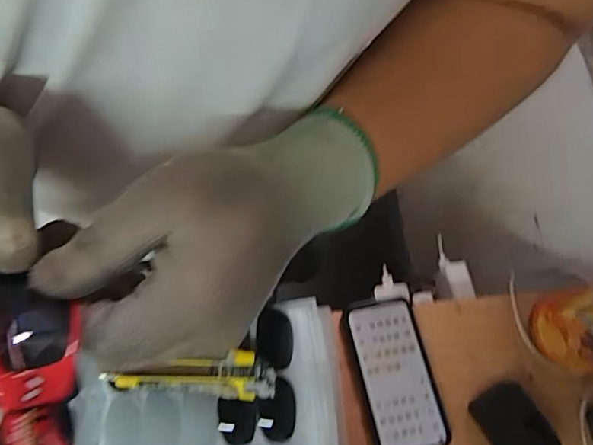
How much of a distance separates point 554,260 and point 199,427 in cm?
57.0

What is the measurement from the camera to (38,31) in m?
0.199

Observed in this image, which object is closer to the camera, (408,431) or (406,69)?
(406,69)

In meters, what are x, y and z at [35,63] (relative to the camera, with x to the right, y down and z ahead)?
(-0.131, -0.079, 0.213)

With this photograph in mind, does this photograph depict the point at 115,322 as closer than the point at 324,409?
Yes

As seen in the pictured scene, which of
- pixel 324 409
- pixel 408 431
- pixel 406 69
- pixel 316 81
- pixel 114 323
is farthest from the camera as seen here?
pixel 408 431

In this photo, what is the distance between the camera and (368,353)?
54.7cm

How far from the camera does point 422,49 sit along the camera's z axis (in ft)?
0.873

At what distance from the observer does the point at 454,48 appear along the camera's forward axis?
0.260 meters

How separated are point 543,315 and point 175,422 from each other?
41.4 centimetres

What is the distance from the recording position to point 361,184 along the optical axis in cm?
23.3

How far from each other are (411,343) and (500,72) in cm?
36.3

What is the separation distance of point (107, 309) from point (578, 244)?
0.664 m

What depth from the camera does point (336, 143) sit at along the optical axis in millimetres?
224

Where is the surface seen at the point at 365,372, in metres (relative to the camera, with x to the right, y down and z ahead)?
(0.074, 0.168, 0.543)

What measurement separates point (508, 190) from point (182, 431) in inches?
24.74

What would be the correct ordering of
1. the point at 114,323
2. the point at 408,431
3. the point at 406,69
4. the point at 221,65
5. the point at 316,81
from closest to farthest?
1. the point at 114,323
2. the point at 221,65
3. the point at 316,81
4. the point at 406,69
5. the point at 408,431

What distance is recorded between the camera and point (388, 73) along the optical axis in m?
0.275

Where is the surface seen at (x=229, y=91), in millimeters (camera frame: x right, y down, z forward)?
(-35, -67, 229)

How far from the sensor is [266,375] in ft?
1.320

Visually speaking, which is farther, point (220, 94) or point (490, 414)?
point (490, 414)

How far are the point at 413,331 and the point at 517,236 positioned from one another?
343 millimetres

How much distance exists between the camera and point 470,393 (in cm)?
55.5
